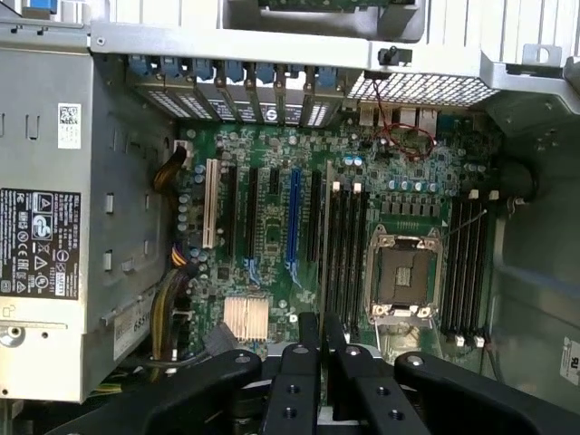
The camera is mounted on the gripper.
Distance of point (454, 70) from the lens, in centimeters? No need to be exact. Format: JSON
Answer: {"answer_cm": 21}
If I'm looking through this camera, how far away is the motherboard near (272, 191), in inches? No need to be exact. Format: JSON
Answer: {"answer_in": 14}
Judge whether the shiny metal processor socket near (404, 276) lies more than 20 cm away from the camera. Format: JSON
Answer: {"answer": true}
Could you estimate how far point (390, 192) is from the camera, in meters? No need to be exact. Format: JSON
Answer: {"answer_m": 0.36}
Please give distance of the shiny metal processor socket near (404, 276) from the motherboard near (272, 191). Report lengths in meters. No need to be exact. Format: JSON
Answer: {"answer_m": 0.16}
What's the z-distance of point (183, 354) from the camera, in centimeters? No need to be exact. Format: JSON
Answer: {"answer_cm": 36}
